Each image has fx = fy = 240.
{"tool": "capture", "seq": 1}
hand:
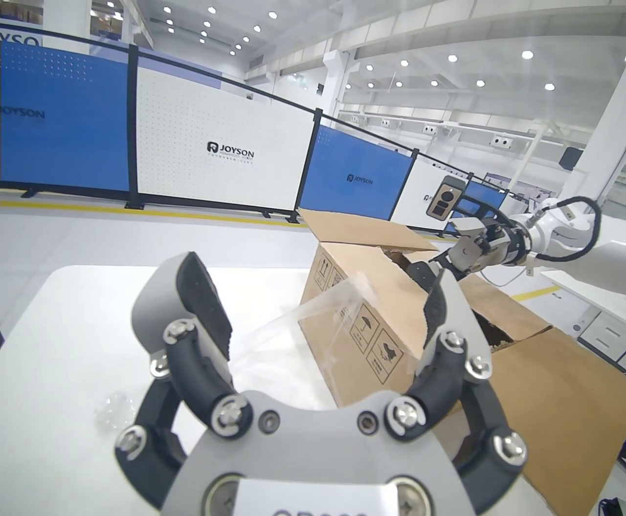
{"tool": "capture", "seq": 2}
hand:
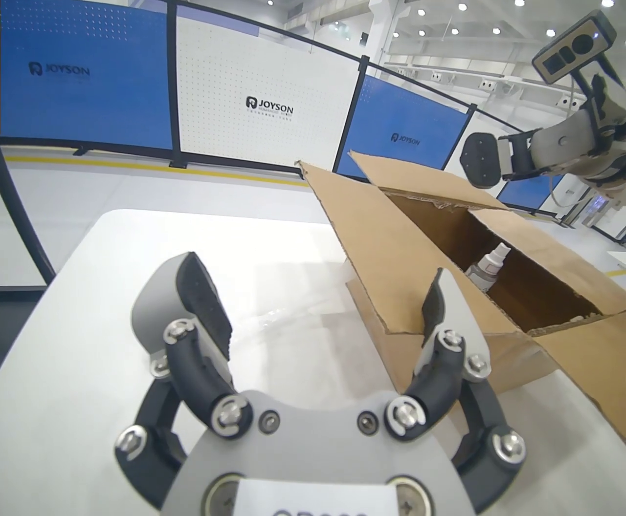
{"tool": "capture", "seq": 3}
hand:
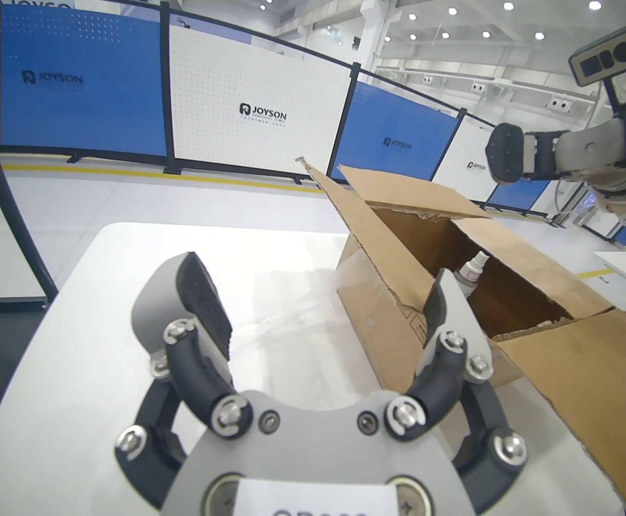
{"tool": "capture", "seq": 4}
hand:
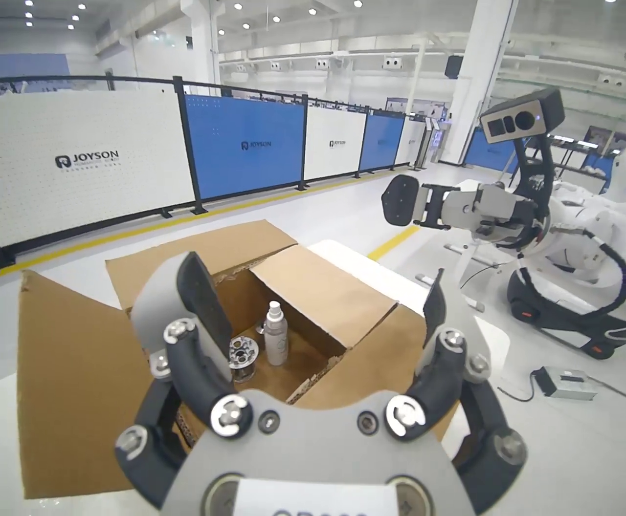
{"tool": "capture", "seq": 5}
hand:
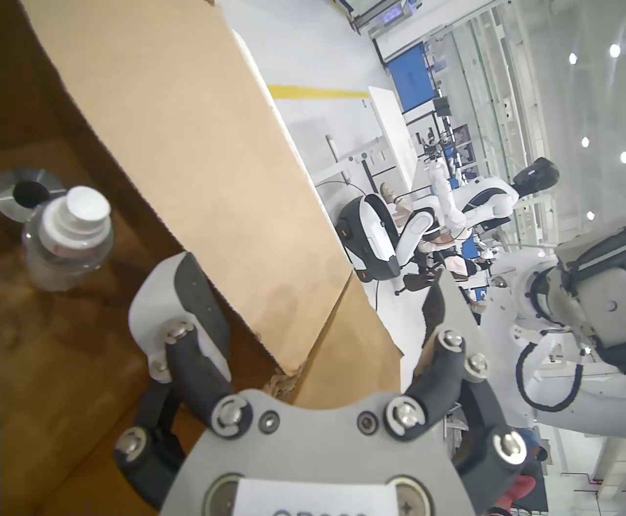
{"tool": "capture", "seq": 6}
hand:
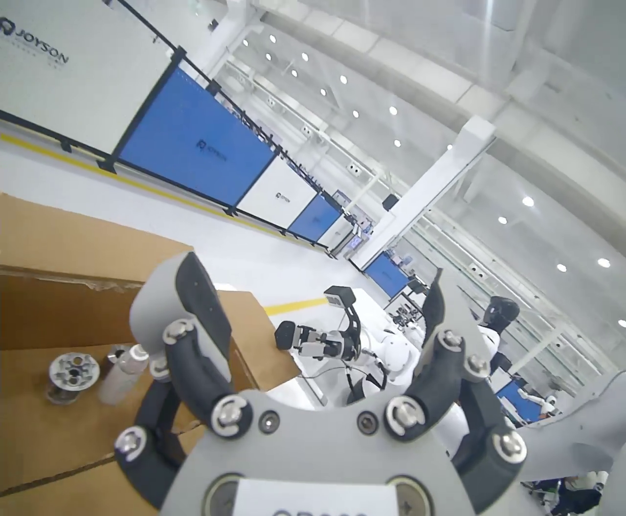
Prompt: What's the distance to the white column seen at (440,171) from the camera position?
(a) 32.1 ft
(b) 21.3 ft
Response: (b) 21.3 ft

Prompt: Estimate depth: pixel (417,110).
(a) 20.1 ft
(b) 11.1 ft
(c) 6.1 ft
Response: (a) 20.1 ft

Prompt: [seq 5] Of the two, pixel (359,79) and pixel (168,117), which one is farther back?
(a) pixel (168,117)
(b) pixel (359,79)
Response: (b) pixel (359,79)

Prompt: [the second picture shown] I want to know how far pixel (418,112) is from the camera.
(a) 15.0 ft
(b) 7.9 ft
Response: (b) 7.9 ft

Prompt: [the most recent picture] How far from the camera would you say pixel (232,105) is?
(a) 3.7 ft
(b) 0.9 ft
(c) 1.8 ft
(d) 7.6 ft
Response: (d) 7.6 ft

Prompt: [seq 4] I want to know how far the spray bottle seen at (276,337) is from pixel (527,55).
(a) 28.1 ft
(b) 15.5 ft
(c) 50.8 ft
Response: (a) 28.1 ft

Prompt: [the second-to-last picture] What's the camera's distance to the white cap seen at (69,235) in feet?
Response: 0.3 ft

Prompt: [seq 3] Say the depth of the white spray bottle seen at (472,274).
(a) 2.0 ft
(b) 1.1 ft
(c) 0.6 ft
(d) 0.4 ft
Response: (b) 1.1 ft

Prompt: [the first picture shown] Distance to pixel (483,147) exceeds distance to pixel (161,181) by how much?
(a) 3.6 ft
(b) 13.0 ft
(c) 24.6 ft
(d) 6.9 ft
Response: (b) 13.0 ft

